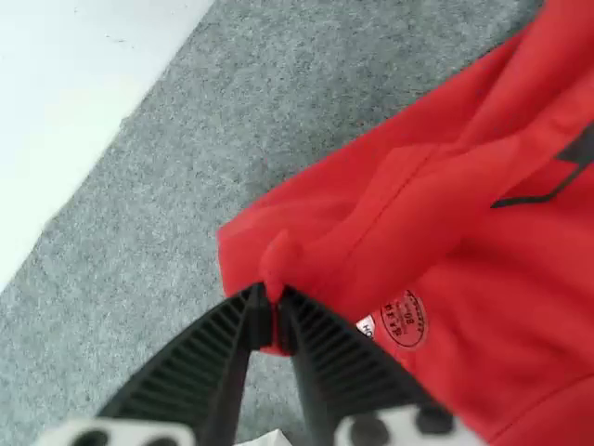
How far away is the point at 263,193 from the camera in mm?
278

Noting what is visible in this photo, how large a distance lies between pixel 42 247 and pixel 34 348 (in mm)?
82

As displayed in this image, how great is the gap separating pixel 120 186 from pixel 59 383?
0.530 ft

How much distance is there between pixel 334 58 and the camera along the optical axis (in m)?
0.267

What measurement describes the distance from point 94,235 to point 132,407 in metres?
0.279

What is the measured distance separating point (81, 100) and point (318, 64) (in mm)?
167

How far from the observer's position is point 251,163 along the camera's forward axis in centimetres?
28.3

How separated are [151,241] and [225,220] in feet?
0.209

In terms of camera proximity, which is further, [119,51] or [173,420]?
[119,51]

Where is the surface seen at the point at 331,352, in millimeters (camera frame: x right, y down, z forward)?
(9, 30, 98)

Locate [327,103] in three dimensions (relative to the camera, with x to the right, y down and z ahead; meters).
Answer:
(0.020, -0.076, 0.267)

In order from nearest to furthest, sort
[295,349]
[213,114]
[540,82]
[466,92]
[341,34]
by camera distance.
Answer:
[295,349], [540,82], [466,92], [341,34], [213,114]

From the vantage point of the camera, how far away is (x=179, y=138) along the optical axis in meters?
0.306

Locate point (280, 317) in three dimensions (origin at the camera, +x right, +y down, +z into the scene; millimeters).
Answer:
(-4, 28, 124)

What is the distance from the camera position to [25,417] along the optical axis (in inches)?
13.38

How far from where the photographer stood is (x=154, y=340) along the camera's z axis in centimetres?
29.9

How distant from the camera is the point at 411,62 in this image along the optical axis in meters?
0.249

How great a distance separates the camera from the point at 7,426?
0.347 meters

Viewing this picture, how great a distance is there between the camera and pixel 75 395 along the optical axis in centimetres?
32.2

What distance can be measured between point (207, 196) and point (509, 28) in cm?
20.9

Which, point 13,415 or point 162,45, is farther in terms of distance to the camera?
point 13,415

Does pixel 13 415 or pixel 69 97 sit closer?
pixel 69 97

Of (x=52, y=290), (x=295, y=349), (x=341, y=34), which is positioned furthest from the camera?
(x=52, y=290)
